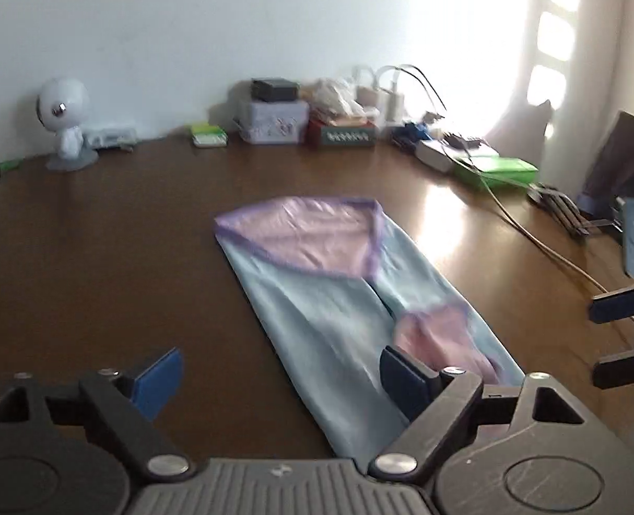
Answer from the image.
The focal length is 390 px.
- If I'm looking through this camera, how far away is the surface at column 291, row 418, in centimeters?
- Looks like 21.2 centimeters.
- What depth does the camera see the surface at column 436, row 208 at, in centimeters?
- Maybe 46.5 centimeters.
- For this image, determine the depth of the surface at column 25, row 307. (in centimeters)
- It's 24.4 centimeters away.
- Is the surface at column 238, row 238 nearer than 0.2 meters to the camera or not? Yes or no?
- No.
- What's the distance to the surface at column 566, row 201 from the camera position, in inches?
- It's 19.6 inches away.
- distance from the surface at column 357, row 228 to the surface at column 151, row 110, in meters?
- Roughly 0.409 meters in a straight line.
